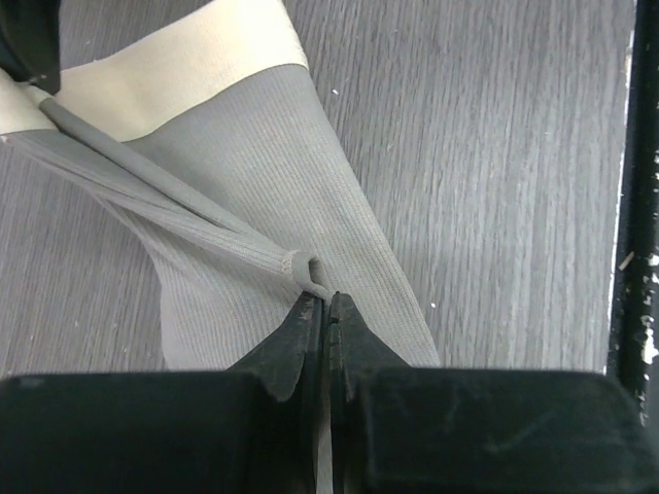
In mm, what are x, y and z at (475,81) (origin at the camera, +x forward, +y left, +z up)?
(168, -55, 63)

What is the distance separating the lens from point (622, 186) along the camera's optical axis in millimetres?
153

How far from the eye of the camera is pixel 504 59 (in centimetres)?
16.7

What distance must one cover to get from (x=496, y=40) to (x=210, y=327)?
0.154 meters

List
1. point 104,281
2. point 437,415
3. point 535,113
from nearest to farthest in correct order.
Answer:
1. point 437,415
2. point 535,113
3. point 104,281

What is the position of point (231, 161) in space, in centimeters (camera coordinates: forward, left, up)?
(17.4, 3.8, 3.4)

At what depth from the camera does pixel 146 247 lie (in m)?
0.180

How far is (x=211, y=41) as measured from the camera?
0.178 metres

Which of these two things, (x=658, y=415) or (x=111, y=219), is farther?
(x=111, y=219)

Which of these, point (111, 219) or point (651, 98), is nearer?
point (651, 98)

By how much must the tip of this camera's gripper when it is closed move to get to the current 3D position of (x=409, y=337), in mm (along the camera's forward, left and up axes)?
(4, -29, -12)

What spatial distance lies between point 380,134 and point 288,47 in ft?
0.166

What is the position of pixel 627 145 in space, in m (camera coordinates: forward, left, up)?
(0.154, -0.104, 0.036)

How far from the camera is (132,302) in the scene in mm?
185

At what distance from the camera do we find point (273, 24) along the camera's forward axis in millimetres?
176

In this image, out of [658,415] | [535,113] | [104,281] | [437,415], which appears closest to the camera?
[437,415]

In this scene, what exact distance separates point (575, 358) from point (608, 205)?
0.054m

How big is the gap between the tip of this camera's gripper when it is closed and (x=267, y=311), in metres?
0.024

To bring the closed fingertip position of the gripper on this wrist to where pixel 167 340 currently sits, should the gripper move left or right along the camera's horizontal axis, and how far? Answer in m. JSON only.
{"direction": "left", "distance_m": 0.062}

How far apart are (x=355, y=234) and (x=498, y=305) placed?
56mm

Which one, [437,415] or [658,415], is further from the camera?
[658,415]

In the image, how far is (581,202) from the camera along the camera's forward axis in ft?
0.502

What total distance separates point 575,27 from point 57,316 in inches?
9.39

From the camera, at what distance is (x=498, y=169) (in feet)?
0.528

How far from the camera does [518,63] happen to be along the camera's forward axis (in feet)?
0.543

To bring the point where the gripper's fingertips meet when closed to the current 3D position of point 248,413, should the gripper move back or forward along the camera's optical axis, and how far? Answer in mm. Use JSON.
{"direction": "back", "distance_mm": 113}
